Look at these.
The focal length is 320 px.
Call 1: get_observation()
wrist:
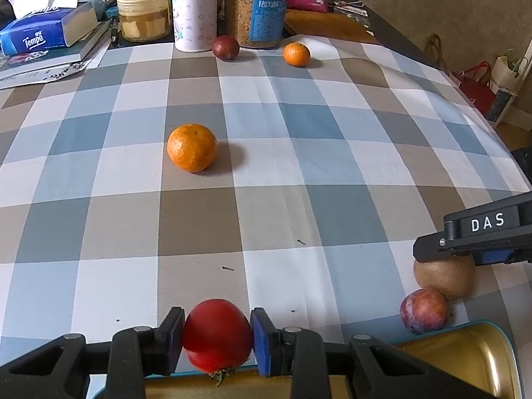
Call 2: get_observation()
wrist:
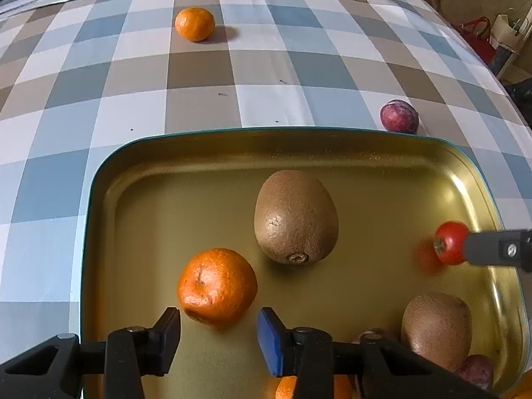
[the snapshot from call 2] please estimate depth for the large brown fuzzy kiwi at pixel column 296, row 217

roughly 17.0 centimetres

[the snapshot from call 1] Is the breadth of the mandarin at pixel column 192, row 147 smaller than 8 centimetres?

yes

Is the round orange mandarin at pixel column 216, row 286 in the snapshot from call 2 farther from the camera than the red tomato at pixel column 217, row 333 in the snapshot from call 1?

yes

